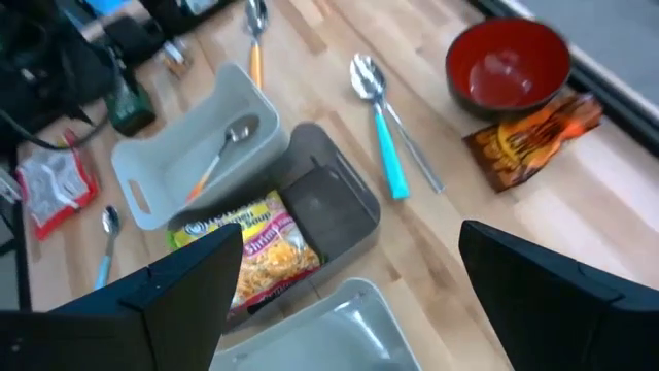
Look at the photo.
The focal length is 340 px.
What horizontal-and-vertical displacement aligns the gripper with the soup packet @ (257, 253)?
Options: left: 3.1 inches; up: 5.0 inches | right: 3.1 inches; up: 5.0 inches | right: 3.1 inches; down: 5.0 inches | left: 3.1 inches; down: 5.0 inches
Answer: left: 3.1 inches; down: 5.0 inches
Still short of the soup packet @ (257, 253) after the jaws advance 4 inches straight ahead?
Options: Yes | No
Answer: Yes
